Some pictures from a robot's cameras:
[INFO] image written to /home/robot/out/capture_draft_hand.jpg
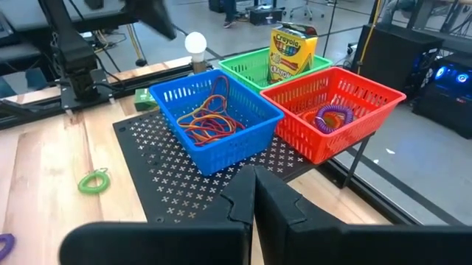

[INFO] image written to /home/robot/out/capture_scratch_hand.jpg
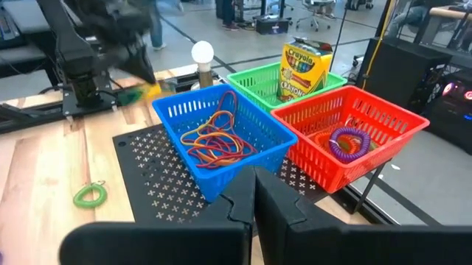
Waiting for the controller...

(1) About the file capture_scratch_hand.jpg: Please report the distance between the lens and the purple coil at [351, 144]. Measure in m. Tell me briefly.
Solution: Close to 0.299 m.
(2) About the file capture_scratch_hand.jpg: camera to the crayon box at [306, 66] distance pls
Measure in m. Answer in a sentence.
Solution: I'd say 0.344 m.
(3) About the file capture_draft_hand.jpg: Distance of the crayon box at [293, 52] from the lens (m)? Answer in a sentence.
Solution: The camera is 0.365 m from the crayon box at [293, 52].
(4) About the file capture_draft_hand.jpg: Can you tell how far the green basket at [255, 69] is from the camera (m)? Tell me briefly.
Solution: Roughly 0.427 m.
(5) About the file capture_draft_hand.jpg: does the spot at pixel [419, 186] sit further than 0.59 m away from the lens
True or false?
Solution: true
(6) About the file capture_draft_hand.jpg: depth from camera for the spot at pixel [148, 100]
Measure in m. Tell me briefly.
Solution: Estimated at 0.614 m.
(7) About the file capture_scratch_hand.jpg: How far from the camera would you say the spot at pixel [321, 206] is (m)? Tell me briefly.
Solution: Estimated at 0.408 m.
